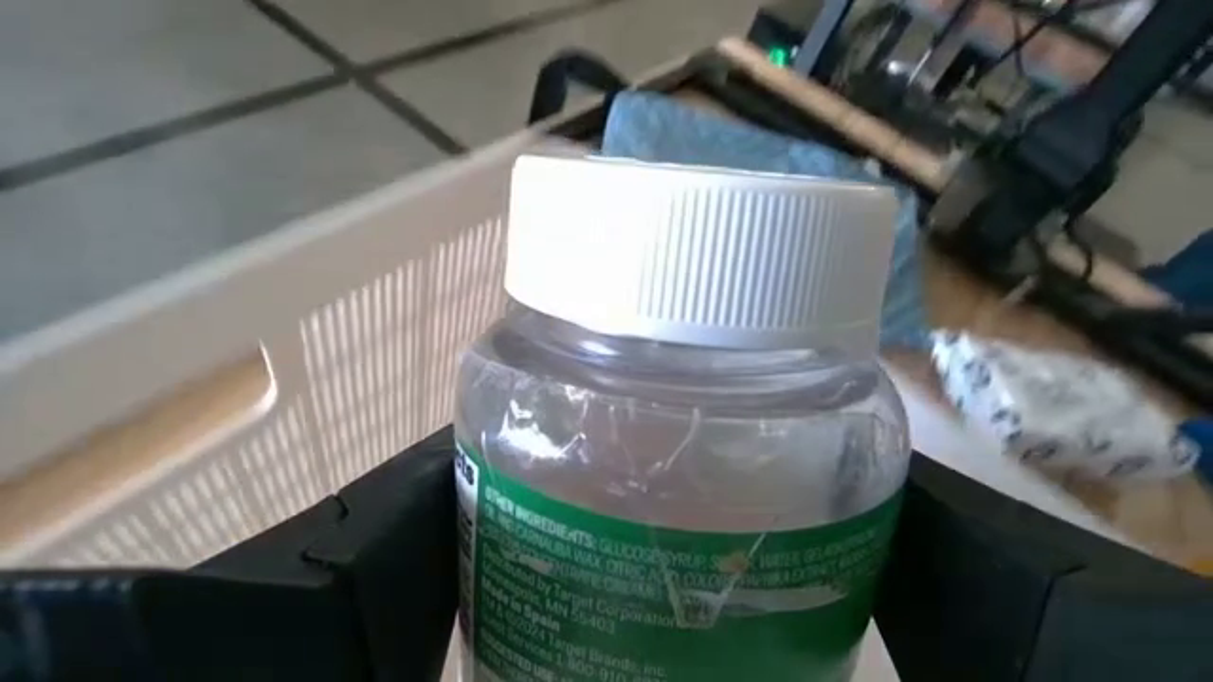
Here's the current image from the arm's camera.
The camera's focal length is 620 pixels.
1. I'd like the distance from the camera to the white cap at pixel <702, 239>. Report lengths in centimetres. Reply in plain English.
The depth of the white cap at pixel <702, 239> is 6.1 cm.
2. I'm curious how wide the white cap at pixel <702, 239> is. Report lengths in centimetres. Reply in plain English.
For the white cap at pixel <702, 239>, the width is 1.7 cm.
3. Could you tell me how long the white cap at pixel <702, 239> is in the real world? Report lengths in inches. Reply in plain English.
In the real world, the longest dimension of the white cap at pixel <702, 239> is about 1.7 in.
